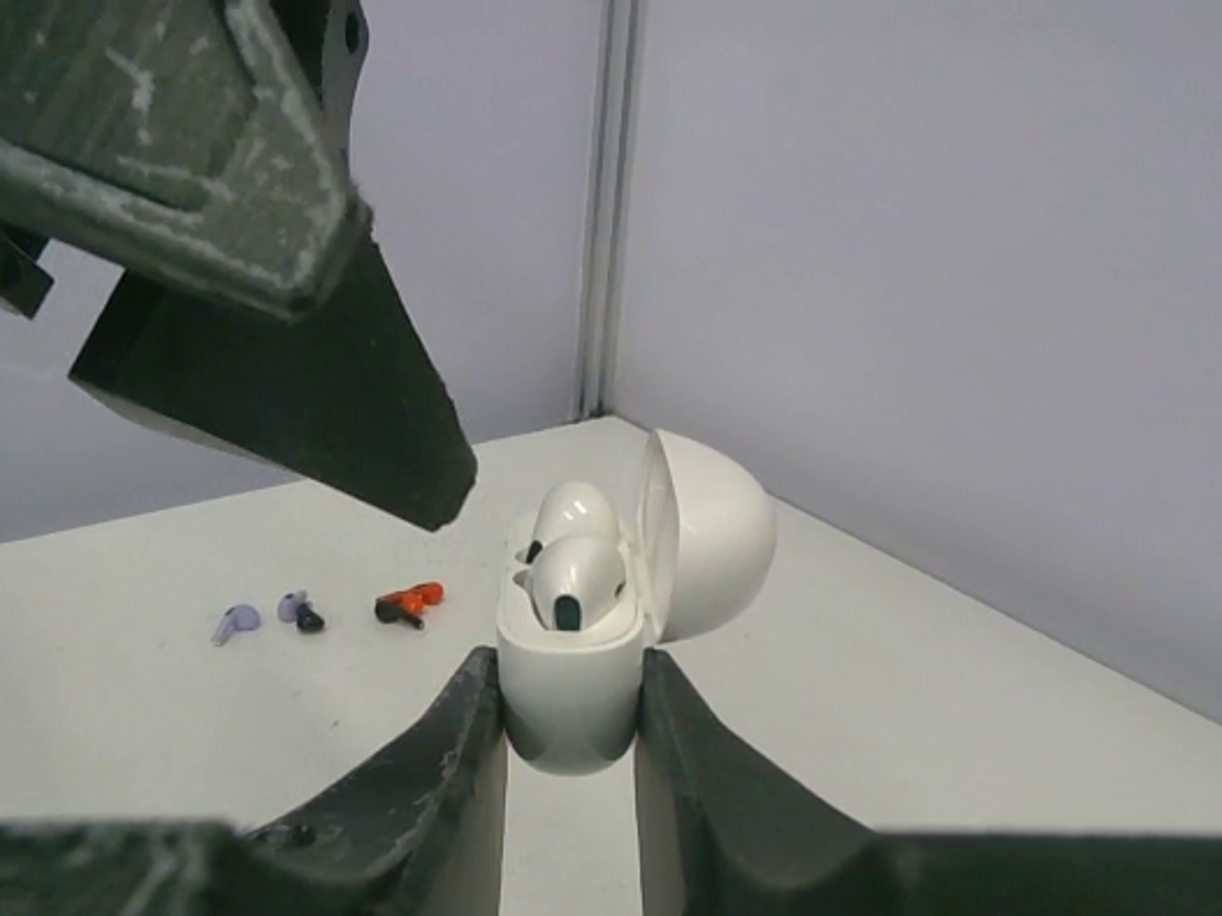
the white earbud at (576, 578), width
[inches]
0.5
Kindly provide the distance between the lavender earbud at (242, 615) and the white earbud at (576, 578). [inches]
18.3
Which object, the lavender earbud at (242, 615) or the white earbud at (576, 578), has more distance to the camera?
lavender earbud
